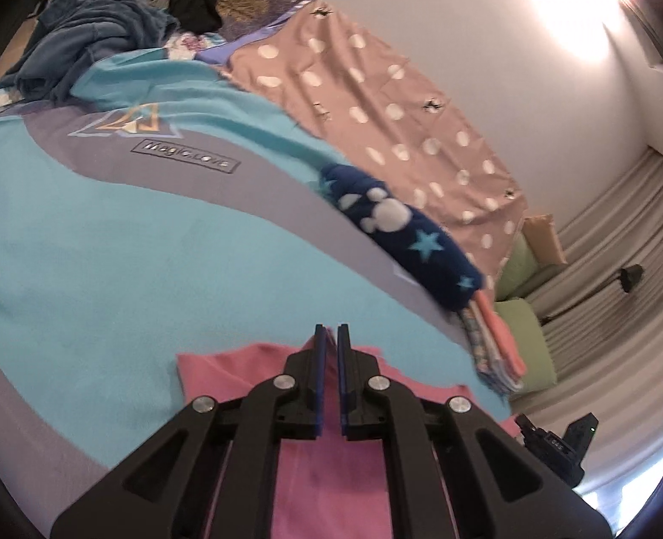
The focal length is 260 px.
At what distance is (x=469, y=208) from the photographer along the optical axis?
0.973m

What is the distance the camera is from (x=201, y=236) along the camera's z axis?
0.210 m

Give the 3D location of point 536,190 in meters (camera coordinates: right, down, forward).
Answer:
(1.164, -0.441, 1.094)

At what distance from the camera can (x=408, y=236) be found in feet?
1.383

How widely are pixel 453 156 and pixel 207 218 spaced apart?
40.49 inches

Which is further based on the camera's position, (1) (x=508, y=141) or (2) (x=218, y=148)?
(1) (x=508, y=141)

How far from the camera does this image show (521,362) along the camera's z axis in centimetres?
46.0

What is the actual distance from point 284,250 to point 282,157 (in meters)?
0.282

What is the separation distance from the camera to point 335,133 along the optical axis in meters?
0.623

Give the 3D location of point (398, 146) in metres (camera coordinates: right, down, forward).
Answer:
(0.234, -0.428, 0.821)

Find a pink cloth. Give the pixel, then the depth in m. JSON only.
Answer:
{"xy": [317, 475], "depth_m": 0.119}

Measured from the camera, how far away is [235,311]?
181mm

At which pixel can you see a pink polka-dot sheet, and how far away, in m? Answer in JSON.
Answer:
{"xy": [394, 104], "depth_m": 0.813}

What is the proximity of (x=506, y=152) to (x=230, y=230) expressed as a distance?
1358mm

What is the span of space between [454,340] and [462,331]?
0.065 m

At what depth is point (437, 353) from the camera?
32.5cm

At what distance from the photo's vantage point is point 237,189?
27.3cm

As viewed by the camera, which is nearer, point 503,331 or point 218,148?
point 218,148

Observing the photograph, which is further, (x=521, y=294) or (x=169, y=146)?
(x=521, y=294)
